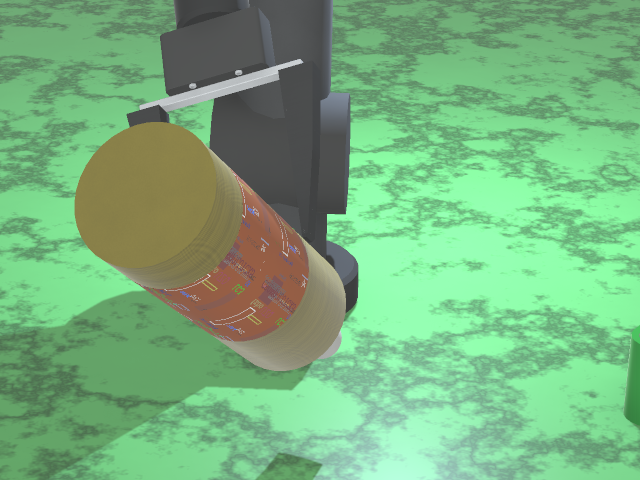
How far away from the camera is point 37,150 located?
172.6cm

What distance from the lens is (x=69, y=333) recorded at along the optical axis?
1315mm

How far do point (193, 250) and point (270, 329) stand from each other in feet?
0.47

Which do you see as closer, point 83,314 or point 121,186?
point 121,186

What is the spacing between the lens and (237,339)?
39.82 inches

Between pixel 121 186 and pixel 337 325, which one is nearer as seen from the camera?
pixel 121 186

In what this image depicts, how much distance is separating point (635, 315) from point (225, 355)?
359 mm

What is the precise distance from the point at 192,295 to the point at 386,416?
312 mm

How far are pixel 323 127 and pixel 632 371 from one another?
316 mm

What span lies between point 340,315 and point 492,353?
0.838 ft

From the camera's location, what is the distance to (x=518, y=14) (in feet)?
7.51

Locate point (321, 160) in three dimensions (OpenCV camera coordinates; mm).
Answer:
(1, -64, 1280)

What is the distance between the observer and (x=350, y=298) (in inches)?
53.20

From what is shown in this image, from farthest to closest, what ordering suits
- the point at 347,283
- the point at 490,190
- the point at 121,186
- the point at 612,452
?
the point at 490,190 > the point at 347,283 > the point at 612,452 > the point at 121,186

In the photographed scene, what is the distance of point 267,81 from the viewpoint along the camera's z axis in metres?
1.07

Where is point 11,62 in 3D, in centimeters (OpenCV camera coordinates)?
(-39.6, -22.8, 203.0)

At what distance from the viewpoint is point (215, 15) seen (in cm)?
108.4

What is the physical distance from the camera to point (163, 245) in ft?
2.88

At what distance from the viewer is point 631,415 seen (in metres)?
1.19

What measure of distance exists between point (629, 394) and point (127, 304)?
44.2 centimetres

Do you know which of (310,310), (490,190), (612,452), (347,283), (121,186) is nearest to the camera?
(121,186)

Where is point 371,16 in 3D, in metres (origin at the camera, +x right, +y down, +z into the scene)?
(0.074, -0.320, 2.266)

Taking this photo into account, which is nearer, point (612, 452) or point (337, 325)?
point (337, 325)
